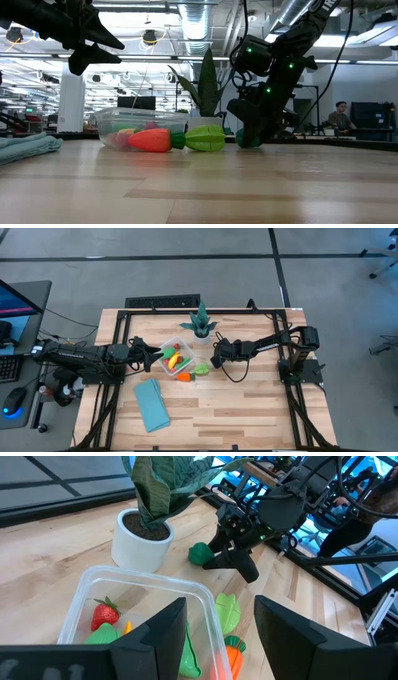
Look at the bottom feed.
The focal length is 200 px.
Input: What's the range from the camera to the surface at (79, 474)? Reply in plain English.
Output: From where the picture was taken, the surface at (79, 474) is about 202.5 centimeters away.
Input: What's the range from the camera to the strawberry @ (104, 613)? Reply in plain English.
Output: From where the picture was taken, the strawberry @ (104, 613) is about 24.3 centimeters away.
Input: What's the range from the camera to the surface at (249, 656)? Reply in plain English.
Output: From where the picture was taken, the surface at (249, 656) is about 33.1 centimeters away.
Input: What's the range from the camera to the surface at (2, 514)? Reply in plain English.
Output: From where the picture was taken, the surface at (2, 514) is about 29.1 centimeters away.
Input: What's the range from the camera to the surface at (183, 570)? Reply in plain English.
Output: From where the picture was taken, the surface at (183, 570) is about 40.8 centimeters away.
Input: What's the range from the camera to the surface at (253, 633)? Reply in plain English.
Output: From where the picture was taken, the surface at (253, 633) is about 37.1 centimeters away.
